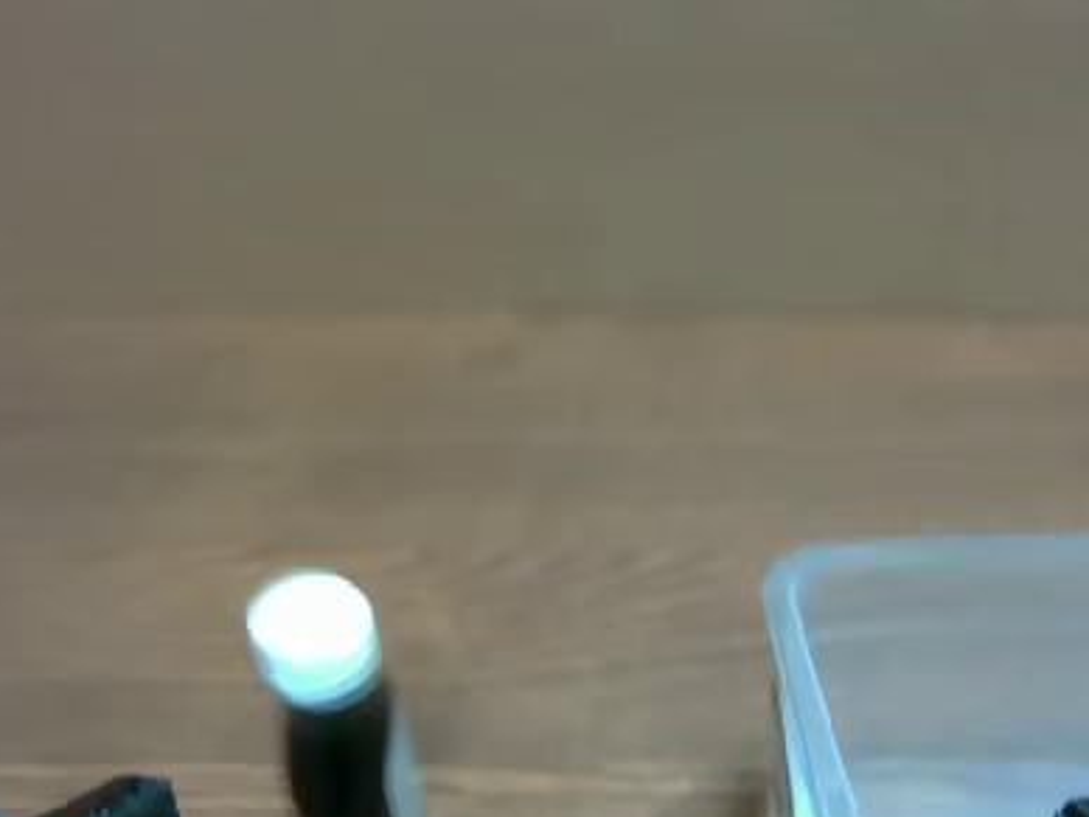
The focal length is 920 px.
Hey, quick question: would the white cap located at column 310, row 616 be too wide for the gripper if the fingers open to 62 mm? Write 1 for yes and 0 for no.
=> 0
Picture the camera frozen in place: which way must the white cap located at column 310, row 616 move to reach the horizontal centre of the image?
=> right
